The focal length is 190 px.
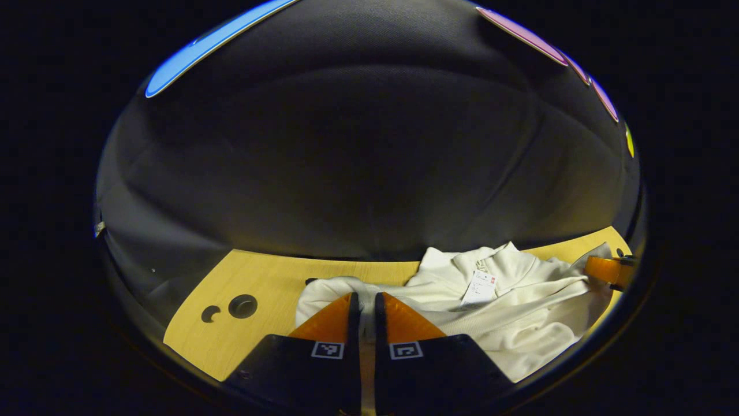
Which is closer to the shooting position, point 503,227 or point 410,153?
point 410,153

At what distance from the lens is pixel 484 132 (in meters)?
0.113

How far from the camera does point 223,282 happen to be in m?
0.232

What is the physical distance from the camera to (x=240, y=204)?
7.97 inches

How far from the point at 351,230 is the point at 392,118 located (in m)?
0.152

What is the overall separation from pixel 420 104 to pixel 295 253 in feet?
0.954

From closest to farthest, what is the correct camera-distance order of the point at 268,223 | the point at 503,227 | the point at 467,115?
the point at 467,115 < the point at 503,227 < the point at 268,223

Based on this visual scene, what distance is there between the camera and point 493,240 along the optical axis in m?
0.222

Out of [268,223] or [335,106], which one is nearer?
[335,106]

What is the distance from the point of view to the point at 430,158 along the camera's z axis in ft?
0.456

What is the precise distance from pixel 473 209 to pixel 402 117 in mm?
130

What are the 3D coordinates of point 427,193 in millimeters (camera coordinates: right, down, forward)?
(56, -19, 168)

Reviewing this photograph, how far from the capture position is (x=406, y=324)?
85 millimetres

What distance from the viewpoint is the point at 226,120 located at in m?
0.113

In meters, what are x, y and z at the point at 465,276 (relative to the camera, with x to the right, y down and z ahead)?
(0.136, 0.103, 0.220)

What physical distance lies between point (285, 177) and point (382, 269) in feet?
0.651

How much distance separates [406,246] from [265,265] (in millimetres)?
242

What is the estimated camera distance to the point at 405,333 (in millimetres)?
75

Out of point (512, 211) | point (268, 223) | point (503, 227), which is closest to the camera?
point (512, 211)

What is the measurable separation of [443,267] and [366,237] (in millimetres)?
124

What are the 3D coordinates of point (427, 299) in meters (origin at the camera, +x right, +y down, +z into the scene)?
(0.075, 0.126, 0.202)

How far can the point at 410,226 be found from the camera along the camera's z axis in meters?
0.207

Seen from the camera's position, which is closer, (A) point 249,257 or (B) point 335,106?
(B) point 335,106
